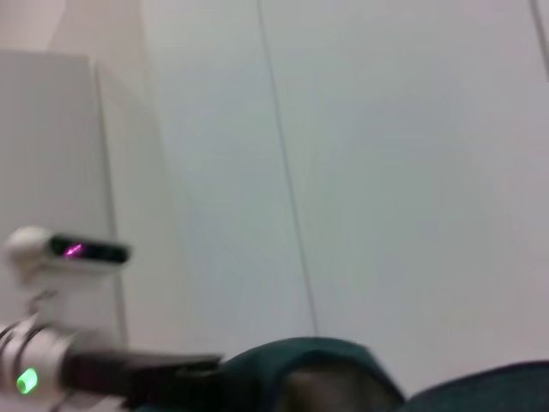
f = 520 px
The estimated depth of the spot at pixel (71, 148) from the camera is 132 cm.
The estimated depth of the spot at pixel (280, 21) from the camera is 72 cm.
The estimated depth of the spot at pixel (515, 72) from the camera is 47 cm.
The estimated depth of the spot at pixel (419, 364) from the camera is 57 cm.
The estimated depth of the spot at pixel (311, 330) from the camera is 70 cm.
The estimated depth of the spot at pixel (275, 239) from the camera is 76 cm.
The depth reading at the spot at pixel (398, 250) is 58 cm.
